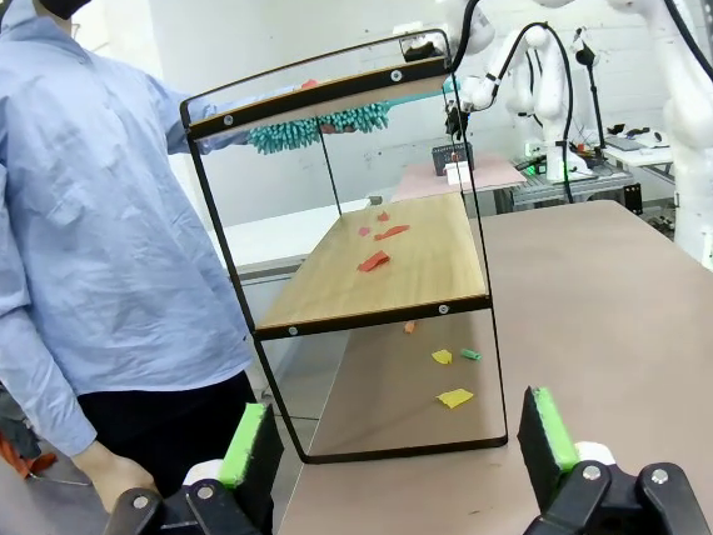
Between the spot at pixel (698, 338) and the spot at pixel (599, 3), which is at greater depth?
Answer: The farther one is the spot at pixel (599, 3).
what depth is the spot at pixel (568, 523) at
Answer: I'd say 7.2 cm.
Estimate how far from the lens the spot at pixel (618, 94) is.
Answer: It's about 315.0 cm away.
